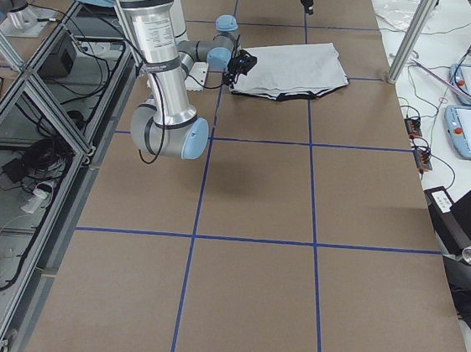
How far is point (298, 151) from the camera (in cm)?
122.4
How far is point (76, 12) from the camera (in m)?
1.88
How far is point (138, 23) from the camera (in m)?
0.67
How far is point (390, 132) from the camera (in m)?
1.27
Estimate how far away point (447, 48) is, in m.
1.77
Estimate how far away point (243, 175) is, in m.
1.16
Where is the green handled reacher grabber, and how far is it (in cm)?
(450, 86), 153.9 cm
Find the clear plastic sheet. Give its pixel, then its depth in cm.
(400, 10), 197.0 cm
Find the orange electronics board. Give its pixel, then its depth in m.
(413, 128), 1.381 m
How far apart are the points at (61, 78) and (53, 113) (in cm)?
88.2
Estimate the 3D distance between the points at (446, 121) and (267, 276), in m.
1.10
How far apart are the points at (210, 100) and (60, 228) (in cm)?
132.1
